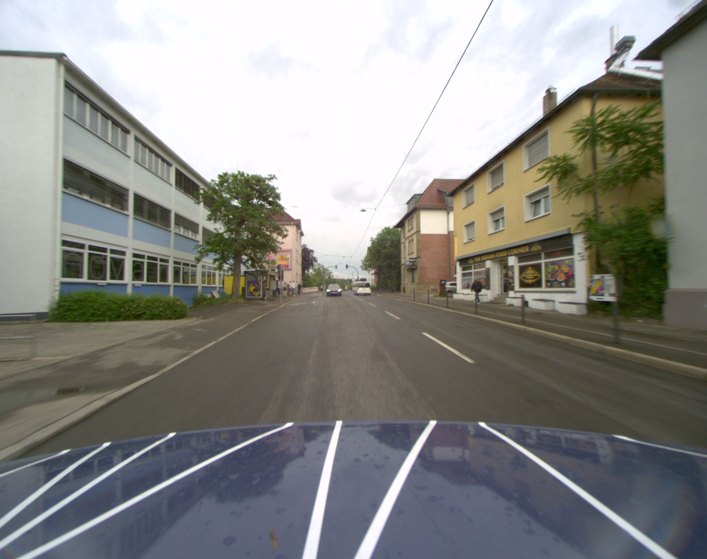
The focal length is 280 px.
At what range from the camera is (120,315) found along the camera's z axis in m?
10.7

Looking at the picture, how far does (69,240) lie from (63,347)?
7259 mm

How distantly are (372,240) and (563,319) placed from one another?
39.6 meters

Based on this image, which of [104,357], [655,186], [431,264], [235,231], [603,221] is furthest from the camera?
[431,264]

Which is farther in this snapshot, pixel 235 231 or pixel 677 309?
pixel 235 231

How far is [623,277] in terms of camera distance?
1109 centimetres

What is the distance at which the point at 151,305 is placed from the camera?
10.8m

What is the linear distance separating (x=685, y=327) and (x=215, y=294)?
2844 centimetres

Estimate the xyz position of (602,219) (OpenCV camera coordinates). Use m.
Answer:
(10.15, -2.44, 11.94)

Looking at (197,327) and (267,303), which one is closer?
(197,327)

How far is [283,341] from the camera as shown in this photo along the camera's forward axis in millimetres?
7740

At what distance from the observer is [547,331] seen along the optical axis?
876cm

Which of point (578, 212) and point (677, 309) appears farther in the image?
point (578, 212)

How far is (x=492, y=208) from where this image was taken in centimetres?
1883

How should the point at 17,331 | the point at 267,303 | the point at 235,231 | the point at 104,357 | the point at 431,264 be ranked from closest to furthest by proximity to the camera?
the point at 104,357 < the point at 17,331 < the point at 235,231 < the point at 267,303 < the point at 431,264

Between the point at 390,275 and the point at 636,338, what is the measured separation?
43902 millimetres

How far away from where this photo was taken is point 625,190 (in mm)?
12190

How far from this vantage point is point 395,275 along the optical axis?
4658 centimetres

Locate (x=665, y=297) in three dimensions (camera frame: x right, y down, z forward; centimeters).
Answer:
(993, 60, 941)

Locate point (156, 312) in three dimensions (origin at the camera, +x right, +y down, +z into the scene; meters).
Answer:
(-7.99, 1.32, 10.80)

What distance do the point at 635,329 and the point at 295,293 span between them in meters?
29.5

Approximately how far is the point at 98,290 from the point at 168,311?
5176 millimetres

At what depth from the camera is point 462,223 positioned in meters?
23.0
